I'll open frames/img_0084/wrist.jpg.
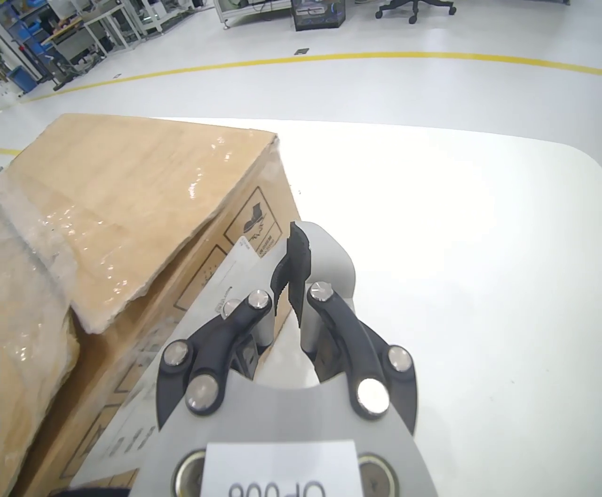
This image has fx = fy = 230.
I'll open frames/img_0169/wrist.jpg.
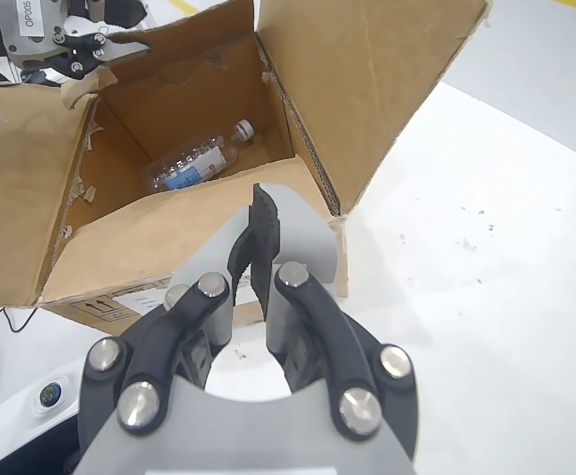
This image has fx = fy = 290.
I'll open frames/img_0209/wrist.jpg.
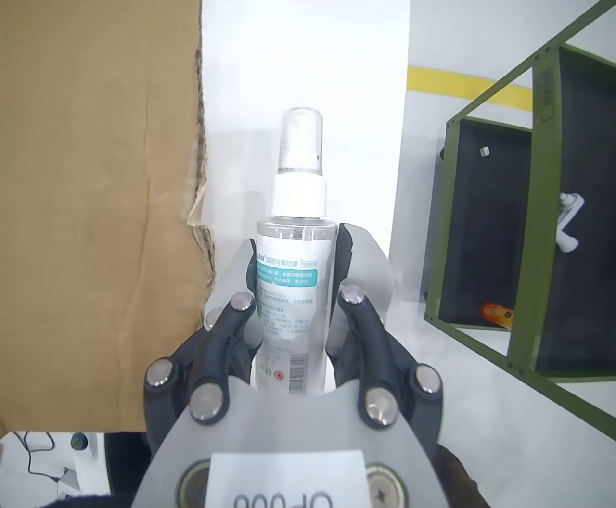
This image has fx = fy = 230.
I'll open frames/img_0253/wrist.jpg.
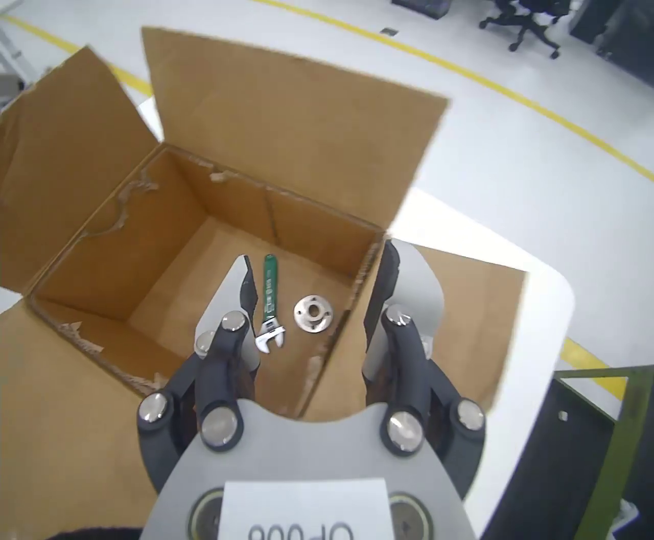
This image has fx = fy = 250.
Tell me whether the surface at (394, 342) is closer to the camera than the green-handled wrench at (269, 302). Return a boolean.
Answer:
True
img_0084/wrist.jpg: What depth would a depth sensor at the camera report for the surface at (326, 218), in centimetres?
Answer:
About 28.0 cm
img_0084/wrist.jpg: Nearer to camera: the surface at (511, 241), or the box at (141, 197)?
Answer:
The box at (141, 197)
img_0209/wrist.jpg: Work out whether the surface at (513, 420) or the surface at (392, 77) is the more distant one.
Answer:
The surface at (513, 420)
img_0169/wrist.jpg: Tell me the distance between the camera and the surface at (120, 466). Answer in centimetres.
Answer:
About 5.1 cm
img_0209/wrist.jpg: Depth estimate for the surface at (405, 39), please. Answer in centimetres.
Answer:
About 22.9 cm
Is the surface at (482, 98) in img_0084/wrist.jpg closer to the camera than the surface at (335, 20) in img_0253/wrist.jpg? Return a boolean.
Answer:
True
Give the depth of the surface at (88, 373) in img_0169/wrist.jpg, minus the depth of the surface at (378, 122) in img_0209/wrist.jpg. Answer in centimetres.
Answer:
-17.1 cm
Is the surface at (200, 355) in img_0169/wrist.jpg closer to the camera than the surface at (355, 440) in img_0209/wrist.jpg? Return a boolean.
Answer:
False
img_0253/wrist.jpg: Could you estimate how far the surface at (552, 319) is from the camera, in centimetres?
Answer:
About 36.6 cm
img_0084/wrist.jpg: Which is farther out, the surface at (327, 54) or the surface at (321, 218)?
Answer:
The surface at (327, 54)
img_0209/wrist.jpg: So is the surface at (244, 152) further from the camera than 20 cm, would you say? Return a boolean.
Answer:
True
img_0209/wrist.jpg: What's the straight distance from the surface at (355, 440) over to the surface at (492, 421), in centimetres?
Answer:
About 131.6 cm
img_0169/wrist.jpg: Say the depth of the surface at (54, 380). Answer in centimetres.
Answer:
About 59.9 cm
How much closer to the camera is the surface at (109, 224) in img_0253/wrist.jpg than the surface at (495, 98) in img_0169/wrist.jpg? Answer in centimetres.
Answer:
90.1 cm
